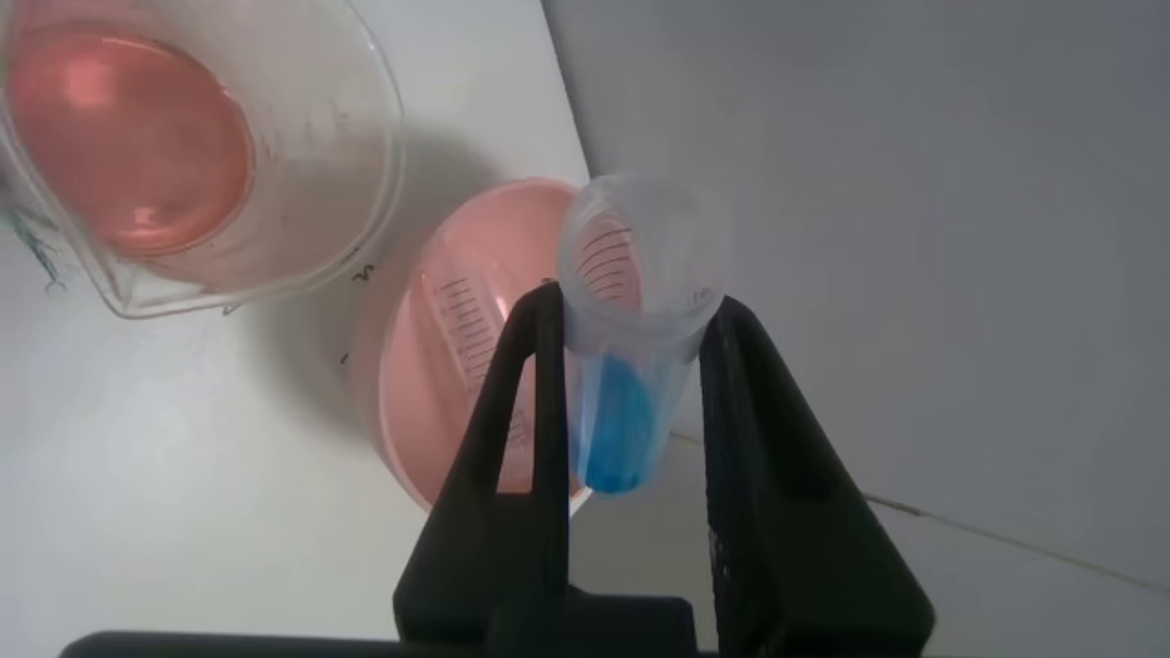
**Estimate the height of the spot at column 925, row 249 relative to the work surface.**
Approximately 0.183 metres

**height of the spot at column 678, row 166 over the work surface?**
Approximately 0.062 metres

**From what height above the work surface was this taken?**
Approximately 0.249 metres

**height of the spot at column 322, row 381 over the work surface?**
Approximately 0.000 metres

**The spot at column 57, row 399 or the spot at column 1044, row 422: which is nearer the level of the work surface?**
The spot at column 57, row 399

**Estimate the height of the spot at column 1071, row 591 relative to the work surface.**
Approximately 0.256 metres

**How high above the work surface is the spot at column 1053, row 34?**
Approximately 0.220 metres

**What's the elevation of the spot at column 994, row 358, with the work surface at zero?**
Approximately 0.212 metres

